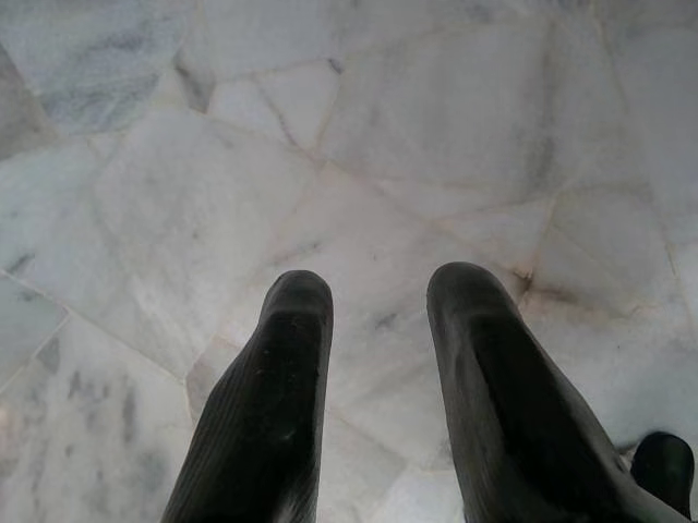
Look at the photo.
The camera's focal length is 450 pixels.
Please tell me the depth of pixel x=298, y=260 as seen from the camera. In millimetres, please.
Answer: 697 mm.
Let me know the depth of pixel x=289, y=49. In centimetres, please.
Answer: 76.0 cm.
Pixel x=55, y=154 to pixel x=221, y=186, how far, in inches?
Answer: 12.2 in.
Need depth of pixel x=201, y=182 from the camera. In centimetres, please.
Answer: 73.0 cm.
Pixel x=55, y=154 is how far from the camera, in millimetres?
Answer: 763 mm.
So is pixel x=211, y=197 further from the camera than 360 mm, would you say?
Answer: Yes.
